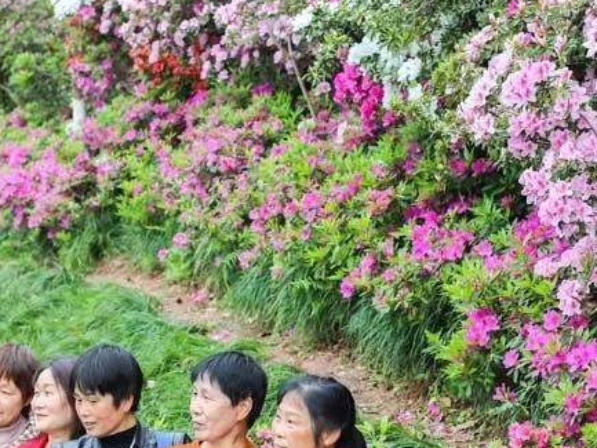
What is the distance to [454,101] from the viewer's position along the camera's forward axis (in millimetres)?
6326

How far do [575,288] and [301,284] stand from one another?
75.9 inches

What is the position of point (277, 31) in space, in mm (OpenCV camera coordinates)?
(-122, -1131, 8558)

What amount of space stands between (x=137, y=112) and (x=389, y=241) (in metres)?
3.95

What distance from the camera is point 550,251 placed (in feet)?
19.3

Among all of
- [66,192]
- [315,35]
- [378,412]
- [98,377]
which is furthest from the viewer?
[66,192]

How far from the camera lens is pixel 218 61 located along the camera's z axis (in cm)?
950

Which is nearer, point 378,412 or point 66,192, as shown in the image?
point 378,412

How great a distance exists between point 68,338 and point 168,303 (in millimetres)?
651

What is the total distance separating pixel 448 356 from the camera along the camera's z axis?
233 inches

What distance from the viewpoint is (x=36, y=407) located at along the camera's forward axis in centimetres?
483

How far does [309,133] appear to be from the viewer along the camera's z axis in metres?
8.46

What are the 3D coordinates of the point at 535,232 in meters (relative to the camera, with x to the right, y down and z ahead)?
(0.98, 0.03, 6.05)

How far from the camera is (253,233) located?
303 inches

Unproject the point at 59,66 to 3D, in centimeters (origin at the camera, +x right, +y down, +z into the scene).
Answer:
(-203, -134, 1239)

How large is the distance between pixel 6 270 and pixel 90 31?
2.48m

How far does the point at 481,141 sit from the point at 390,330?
1.18 meters

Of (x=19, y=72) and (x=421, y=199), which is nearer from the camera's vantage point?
(x=421, y=199)

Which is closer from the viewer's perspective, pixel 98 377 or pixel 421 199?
pixel 98 377

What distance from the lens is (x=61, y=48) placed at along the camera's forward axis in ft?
40.2

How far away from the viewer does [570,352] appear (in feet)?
17.8

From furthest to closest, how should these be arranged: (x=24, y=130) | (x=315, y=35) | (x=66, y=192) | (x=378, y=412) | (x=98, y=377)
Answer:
(x=24, y=130) → (x=66, y=192) → (x=315, y=35) → (x=378, y=412) → (x=98, y=377)

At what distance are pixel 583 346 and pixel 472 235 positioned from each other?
1.26 meters
